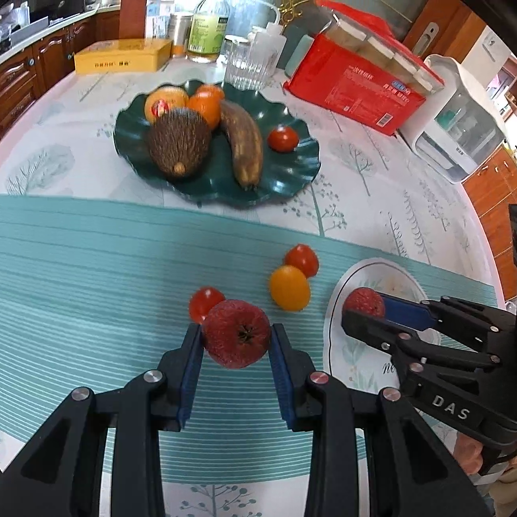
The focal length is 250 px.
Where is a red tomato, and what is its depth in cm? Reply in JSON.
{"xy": [205, 298], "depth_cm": 16.6}
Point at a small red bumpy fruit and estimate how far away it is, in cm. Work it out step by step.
Position in the image: (236, 329)
Opposite edges: (205, 319), (266, 349)
Apparent size = √((266 − 205)² + (349 − 319)²) = 68 px
True size ≈ 3.1 cm
Distance = focal length × true size ÷ apparent size = 250 × 3.1 ÷ 68 = 11.4 cm
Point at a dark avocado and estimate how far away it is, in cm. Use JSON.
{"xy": [179, 137], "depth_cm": 18.0}
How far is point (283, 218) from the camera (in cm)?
23.8
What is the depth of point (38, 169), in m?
0.199
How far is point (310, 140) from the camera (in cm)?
27.3
